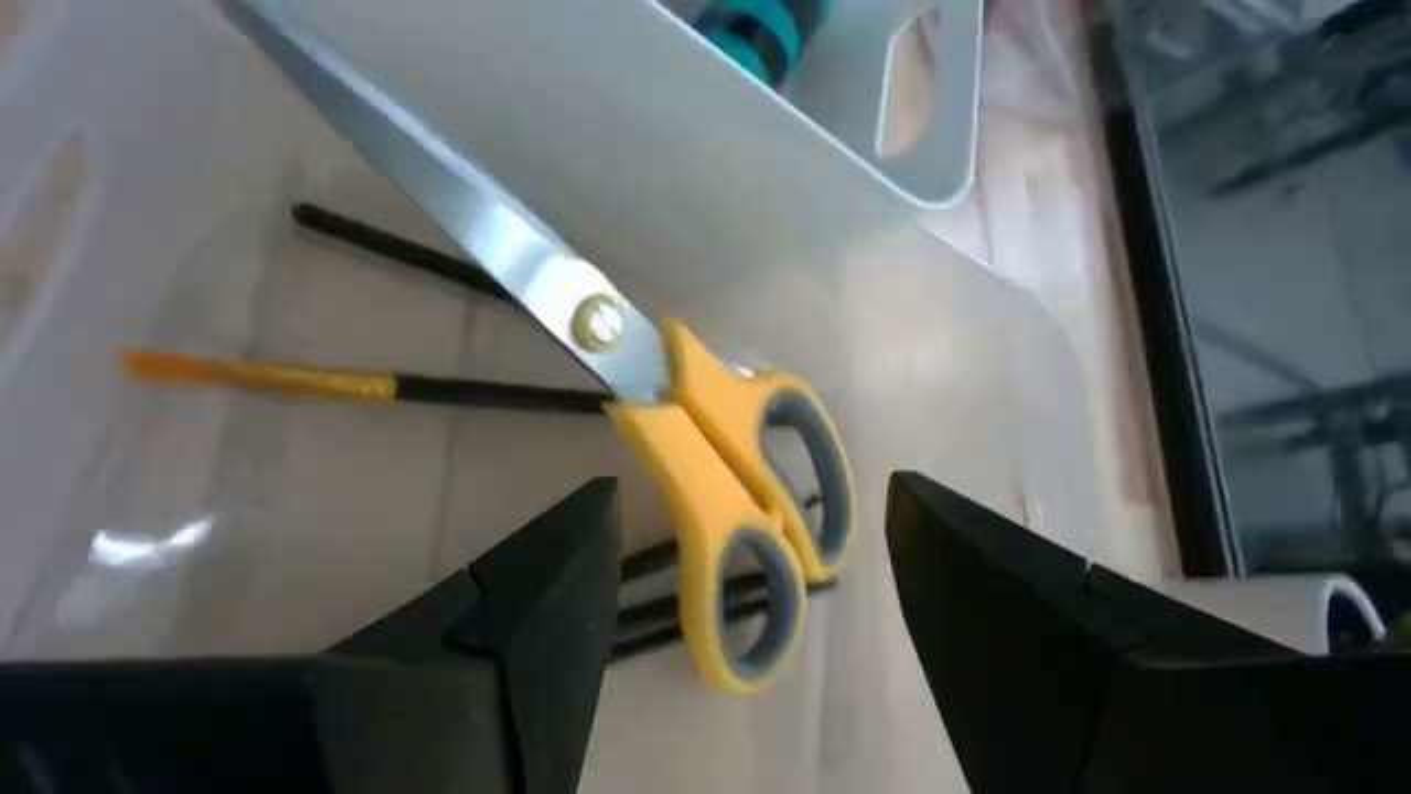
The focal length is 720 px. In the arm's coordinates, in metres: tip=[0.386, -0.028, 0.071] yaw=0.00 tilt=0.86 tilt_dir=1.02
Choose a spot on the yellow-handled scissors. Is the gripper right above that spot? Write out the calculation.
Yellow-handled scissors: at (684, 453)
Where the gripper would land: (567, 563)
Error right in the picture ≈ 0.009 m
Error up in the picture ≈ 0.020 m
Picture right, in the arm's axes = (cos(yaw), sin(yaw)) = (cos(0.00), sin(0.00)) = (1.000, 0.000)
Picture up, in the arm's axes = (-sin(yaw), cos(yaw)) = (0.000, 1.000)
Move = error right × picture right + error up × picture up = 0.009 × (1.000, 0.000) + 0.020 × (0.000, 1.000) = (0.009, 0.020) m
New position = tip + move = (0.386, -0.028) + (0.009, 0.020) = (0.395, -0.008) m
Distance to move = √(0.009² + 0.020²) = 0.022 m
Lined up (within 0.02 m)? 0.022 ≥ 0.02, so no
